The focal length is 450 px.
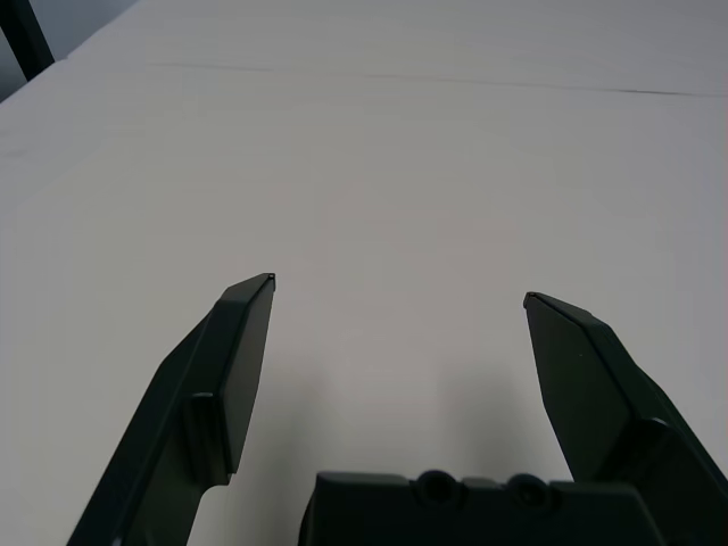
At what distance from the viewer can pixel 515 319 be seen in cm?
19.7

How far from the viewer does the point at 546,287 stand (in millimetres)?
209

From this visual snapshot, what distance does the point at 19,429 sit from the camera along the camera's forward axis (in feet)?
0.523

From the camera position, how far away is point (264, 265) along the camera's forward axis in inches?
8.60
